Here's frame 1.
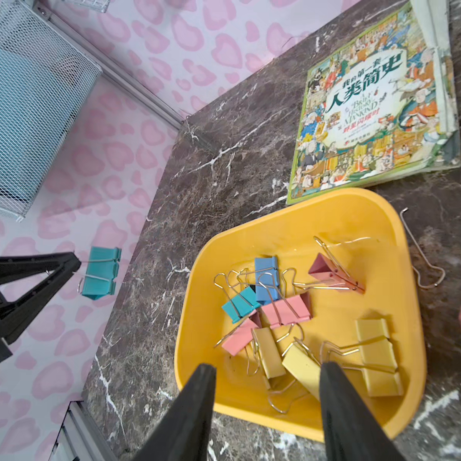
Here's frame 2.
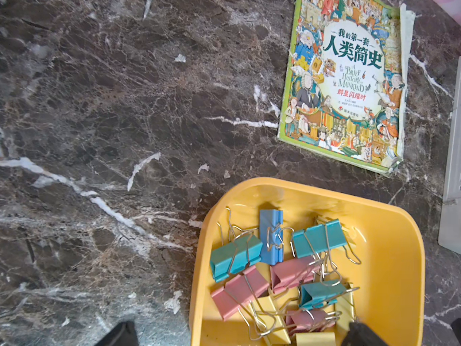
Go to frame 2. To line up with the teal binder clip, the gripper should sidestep right.
